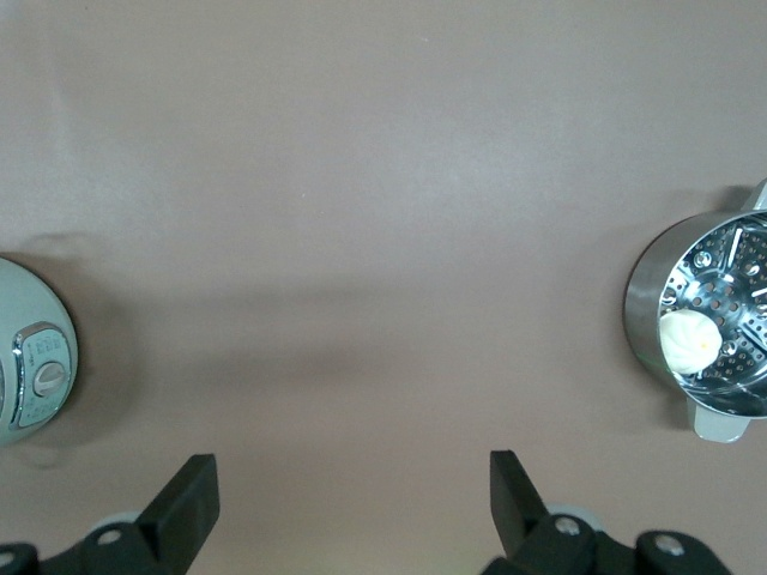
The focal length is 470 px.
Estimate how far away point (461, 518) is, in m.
0.640
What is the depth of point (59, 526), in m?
0.656
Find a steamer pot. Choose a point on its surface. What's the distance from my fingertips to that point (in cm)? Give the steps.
Where the fingertips would meet: pixel (355, 458), depth ≈ 16.4 cm
Steamer pot: pixel (656, 288), depth ≈ 52.7 cm
Forward = object depth - fingertip depth = 52.7 - 16.4 = 36.3 cm
Right of the fingertips ≈ 31.9 cm
Down from the fingertips ≈ -6.1 cm
Total distance = √(forward² + right² + down²) = √(36.3² + 31.9² + (-6.1)²) = 48.7 cm
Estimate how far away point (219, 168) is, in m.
0.574
